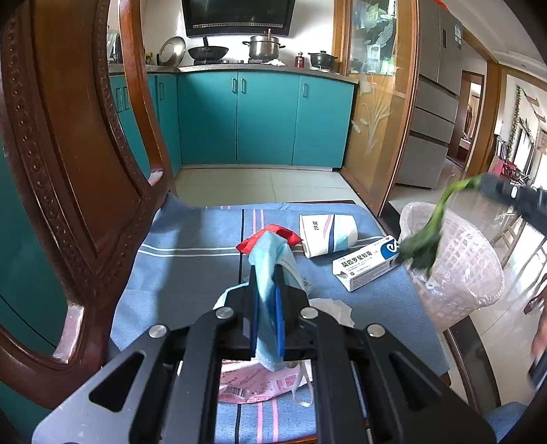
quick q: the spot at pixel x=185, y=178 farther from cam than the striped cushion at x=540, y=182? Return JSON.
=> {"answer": null}
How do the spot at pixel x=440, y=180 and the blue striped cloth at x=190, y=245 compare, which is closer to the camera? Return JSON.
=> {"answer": "blue striped cloth at x=190, y=245"}
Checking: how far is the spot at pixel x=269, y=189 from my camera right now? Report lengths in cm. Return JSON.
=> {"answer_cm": 138.3}
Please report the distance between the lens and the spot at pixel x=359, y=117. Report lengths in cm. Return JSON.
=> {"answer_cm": 134.2}
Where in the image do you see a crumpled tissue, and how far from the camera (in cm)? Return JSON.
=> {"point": [335, 308], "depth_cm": 19.4}
